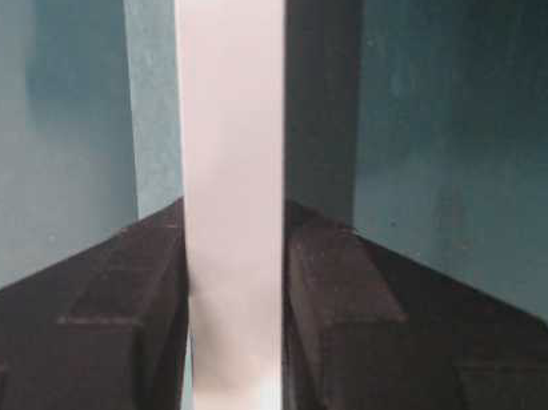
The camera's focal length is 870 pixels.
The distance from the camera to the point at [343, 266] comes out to 4.5 inches.
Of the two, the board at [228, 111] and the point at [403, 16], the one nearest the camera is the board at [228, 111].
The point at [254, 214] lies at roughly 5.0 inches from the camera.
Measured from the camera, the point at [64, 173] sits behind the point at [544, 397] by 4.1 inches.
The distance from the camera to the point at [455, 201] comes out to 7.2 inches.
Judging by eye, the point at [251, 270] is 5.1 inches from the camera.
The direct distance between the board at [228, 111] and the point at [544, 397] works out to 2.4 inches.
